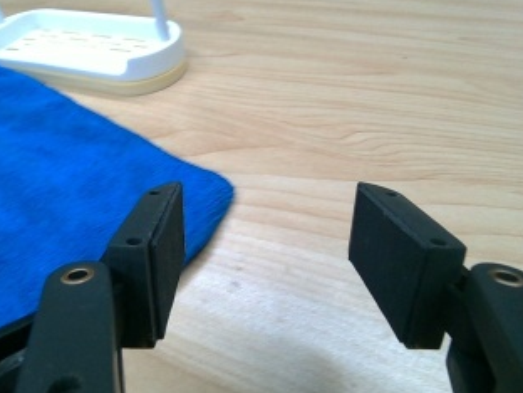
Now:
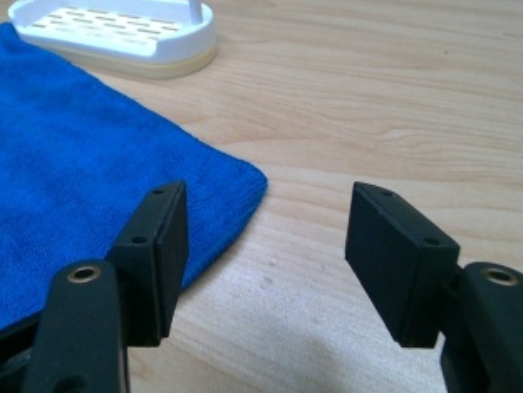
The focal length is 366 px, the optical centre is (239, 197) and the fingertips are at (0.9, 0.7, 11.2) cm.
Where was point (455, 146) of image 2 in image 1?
[412, 147]
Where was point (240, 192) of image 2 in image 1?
[207, 201]
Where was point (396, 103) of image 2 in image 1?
[357, 108]
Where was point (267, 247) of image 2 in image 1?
[234, 253]
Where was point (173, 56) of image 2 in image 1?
[144, 73]
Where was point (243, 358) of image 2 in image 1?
[212, 359]
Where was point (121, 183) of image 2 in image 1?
[94, 199]
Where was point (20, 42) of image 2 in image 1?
out of view
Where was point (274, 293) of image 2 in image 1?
[241, 296]
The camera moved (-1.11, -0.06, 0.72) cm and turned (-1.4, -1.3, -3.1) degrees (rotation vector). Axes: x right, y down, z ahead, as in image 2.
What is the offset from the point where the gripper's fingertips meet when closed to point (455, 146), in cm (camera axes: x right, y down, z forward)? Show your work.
In image 1: (412, 147)
Lens distortion: small
With the camera's turn undone = (412, 147) rotated by (1.4, 1.3, 3.1) degrees = (426, 147)
Shift in x = 426 - 455 = -29 px
Pixels from centre = 426 - 239 = 187 px
Depth = (focal length * move right - pixels from centre * move ahead) / shift = (366 * (-1.11) - 187 * 0.72) / (-29) = (-406.26 - 134.64) / (-29) = -540.9 / (-29) = 18.7 cm
Right of the camera ≈ 11.2 cm
Down from the camera ≈ -2.6 cm
Offset = (right, down, depth) - fingertips = (11.2, -2.6, 18.7) - (0.9, 0.7, 11.2) = (10.3, -3.3, 7.5) cm
Between the fingers? no
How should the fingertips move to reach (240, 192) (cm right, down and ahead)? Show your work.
In image 1: (207, 201)
Lens distortion: small
With the camera's turn undone = (207, 201) rotated by (1.4, 1.3, 3.1) degrees = (215, 191)
Shift in x = 215 - 240 = -25 px
Pixels from centre = 215 - 239 = -24 px
Depth = (focal length * move right - pixels from centre * move ahead) / shift = (366 * (-1.11) - (-24) * 0.72) / (-25) = (-406.26 - (-17.28)) / (-25) = -388.98 / (-25) = 15.6 cm
Right of the camera = (x - centre x) * depth / focal length = (240 - 239) * 15.6 / 366 = 0.0 cm
Down from the camera = (y - centre y) * depth / focal length = (192 - 197) * 15.6 / 366 = -0.2 cm
Offset = (right, down, depth) - fingertips = (0.0, -0.2, 15.6) - (0.9, 0.7, 11.2) = (-0.9, -0.9, 4.4) cm
Between the fingers? no
